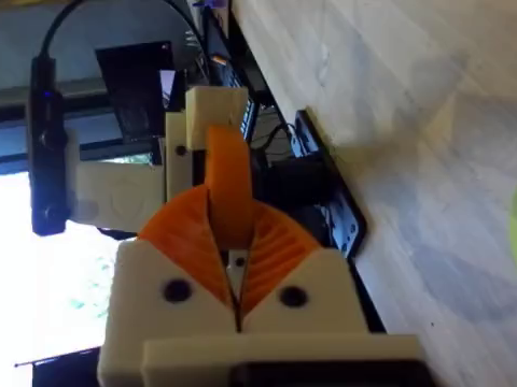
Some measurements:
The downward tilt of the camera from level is 12°.
